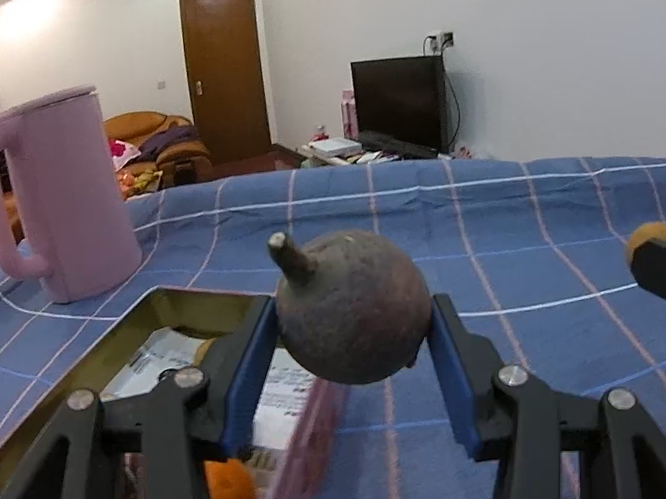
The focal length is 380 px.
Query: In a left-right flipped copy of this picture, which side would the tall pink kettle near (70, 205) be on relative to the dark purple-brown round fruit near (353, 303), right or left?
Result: right
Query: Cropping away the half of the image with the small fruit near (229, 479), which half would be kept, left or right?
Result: right
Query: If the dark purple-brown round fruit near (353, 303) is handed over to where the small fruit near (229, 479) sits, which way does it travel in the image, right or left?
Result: left
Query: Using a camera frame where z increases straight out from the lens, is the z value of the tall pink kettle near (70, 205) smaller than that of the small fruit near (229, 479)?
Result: no
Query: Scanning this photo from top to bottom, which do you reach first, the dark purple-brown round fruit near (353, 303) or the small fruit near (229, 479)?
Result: the dark purple-brown round fruit
